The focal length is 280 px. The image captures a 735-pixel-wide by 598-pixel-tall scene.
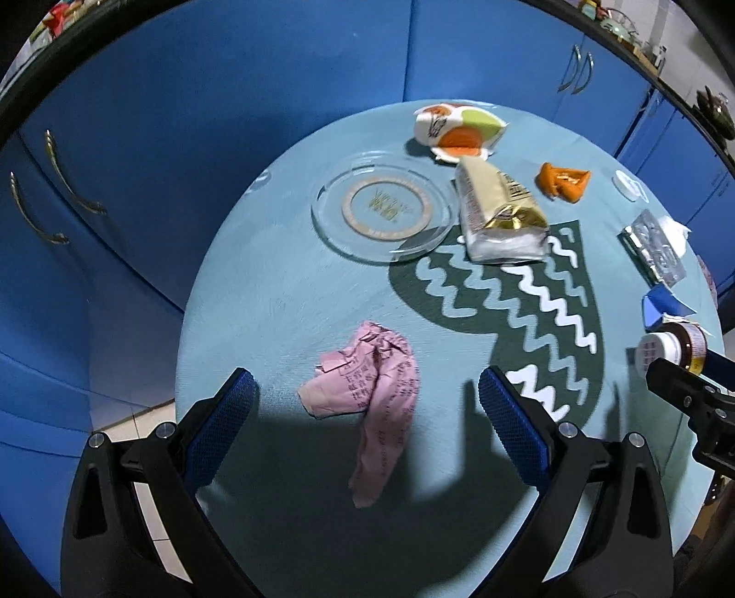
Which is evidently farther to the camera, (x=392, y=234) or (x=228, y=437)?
(x=392, y=234)

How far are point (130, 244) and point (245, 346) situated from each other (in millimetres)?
236

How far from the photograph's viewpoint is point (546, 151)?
0.217m

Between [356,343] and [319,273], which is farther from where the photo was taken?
[319,273]

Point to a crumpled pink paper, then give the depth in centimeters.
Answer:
[372,396], 10.2 centimeters

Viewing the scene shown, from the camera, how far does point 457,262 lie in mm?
153

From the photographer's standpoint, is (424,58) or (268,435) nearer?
(268,435)

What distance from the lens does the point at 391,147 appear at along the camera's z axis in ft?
0.663

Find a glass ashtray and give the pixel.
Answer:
(386,207)

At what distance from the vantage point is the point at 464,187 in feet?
0.532

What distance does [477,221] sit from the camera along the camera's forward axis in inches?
5.83

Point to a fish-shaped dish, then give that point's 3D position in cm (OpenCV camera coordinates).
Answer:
[455, 131], at (6.5, -12.1, 17.7)

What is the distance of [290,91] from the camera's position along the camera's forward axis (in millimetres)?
197

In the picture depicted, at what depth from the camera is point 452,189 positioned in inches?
7.08

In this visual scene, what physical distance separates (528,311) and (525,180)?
12.0cm

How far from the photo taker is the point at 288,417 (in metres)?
0.116

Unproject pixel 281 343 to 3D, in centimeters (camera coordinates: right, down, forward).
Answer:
(-4.1, 2.2, 13.2)

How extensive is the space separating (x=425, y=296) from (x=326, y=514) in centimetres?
11.6

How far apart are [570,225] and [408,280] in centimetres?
14.3

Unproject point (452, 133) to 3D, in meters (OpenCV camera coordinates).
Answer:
(0.063, -0.121, 0.178)
